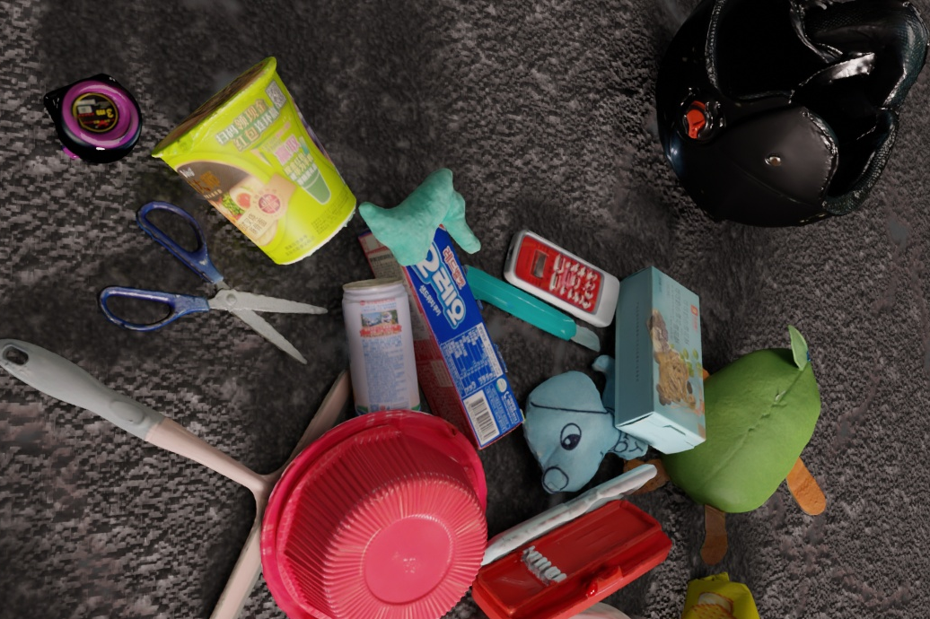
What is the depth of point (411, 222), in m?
0.642
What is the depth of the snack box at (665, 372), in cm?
81.1
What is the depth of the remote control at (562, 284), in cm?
80.6
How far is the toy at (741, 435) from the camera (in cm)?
85.3
